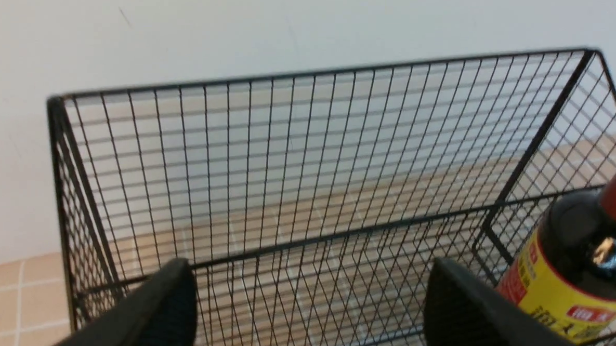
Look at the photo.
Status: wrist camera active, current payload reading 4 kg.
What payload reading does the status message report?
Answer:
4 kg
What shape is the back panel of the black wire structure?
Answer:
The back panel is roughly rectangular.
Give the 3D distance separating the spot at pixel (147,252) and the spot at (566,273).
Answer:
around 366 mm
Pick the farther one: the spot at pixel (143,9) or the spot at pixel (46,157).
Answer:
the spot at pixel (46,157)
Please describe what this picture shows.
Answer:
The picture shows a black wire mesh basket on a light wooden surface against a pale wall, with a black and yellow object at the right and blurred dark gripper fingertips at the lower edge.
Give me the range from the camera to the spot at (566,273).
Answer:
around 267 mm
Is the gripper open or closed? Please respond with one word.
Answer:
Open
